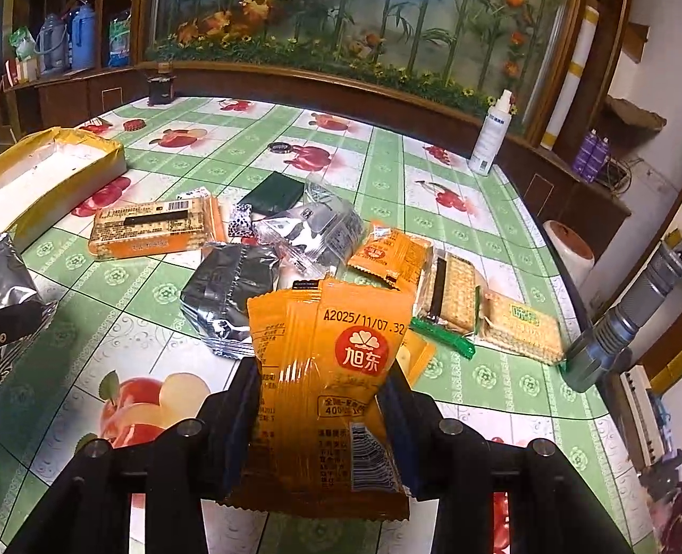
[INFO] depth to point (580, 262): 96 centimeters
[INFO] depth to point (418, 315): 24 centimeters
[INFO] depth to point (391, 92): 111 centimeters
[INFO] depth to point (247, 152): 41 centimeters
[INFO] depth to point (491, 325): 24 centimeters
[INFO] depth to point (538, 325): 25 centimeters
